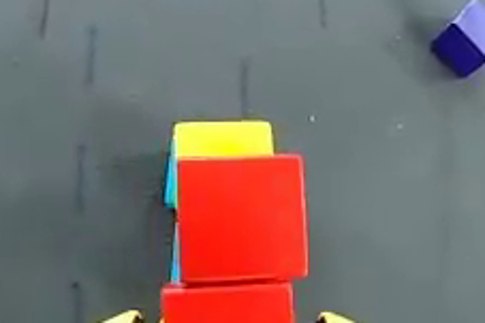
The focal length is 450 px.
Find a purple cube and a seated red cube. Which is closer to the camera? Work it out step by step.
Purple cube: pixel (475, 33), depth ≈ 22.0 cm
Seated red cube: pixel (242, 204), depth ≈ 10.5 cm
Comparison: 10.5 < 22.0
Answer: seated red cube
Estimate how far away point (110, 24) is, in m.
0.240
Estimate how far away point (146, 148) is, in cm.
22.6
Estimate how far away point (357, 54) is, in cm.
24.5
